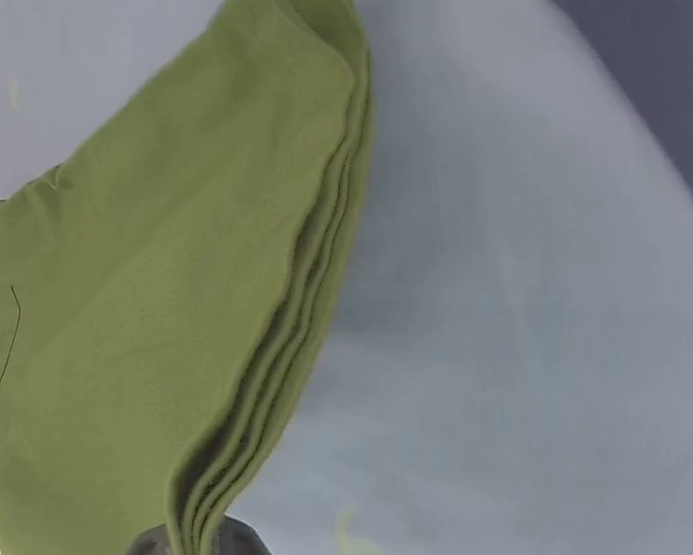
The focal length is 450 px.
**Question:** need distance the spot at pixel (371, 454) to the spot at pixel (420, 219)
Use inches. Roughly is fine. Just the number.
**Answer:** 4

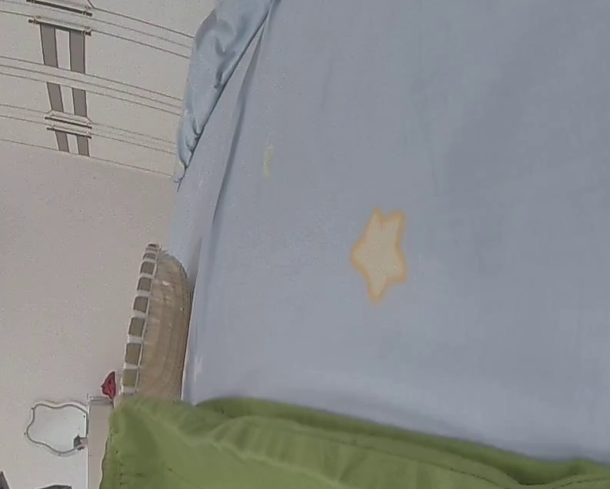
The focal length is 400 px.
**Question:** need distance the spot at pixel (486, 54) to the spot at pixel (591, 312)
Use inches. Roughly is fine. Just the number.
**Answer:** 4

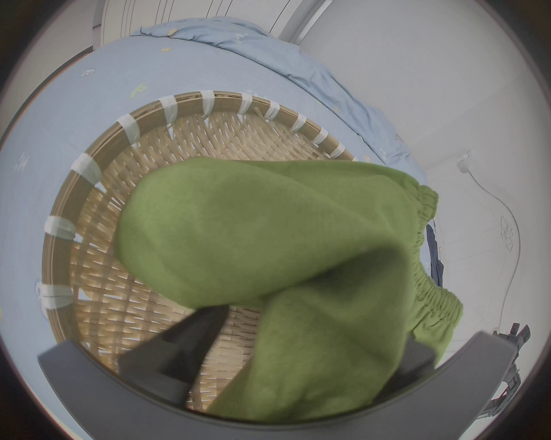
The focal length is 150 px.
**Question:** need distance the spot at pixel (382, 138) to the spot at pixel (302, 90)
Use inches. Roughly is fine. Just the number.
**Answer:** 13

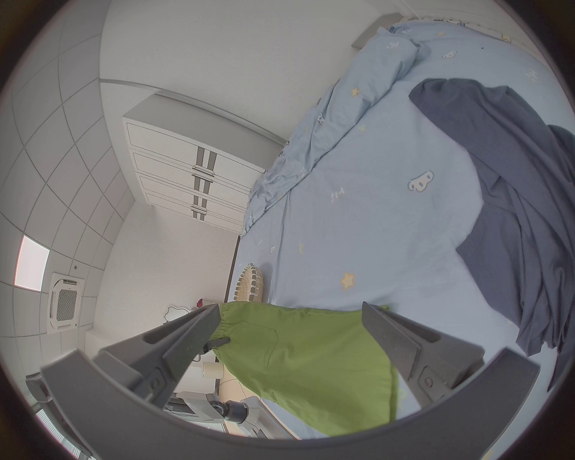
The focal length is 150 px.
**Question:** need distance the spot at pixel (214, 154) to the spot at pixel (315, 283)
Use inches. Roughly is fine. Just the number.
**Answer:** 54

